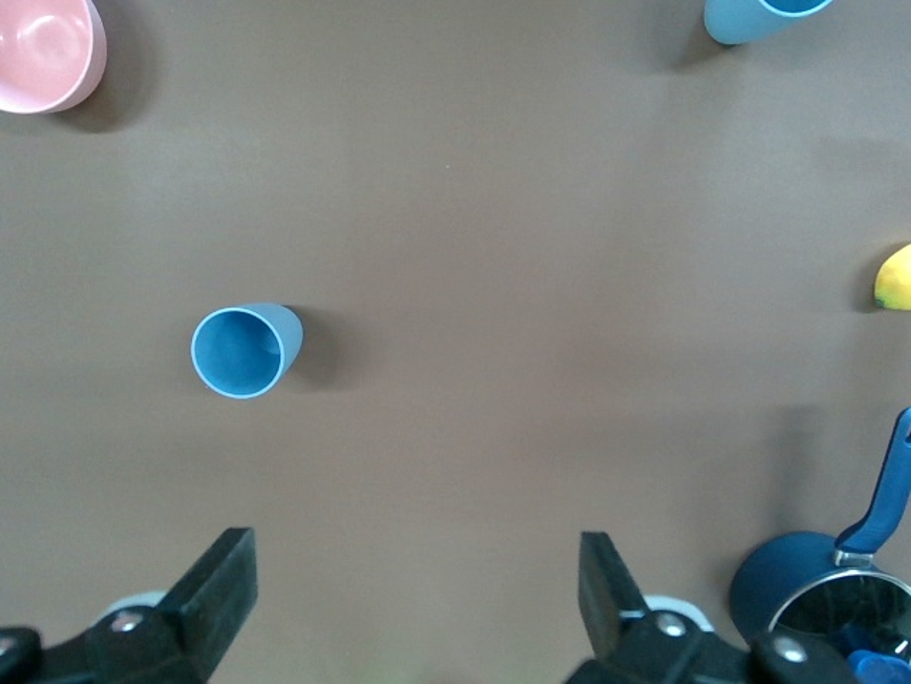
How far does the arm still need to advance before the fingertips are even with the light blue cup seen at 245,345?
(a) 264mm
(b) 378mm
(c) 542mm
b
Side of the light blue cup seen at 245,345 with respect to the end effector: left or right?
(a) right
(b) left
b
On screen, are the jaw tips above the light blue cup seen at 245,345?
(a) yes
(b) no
b
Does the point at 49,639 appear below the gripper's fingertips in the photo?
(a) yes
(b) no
a
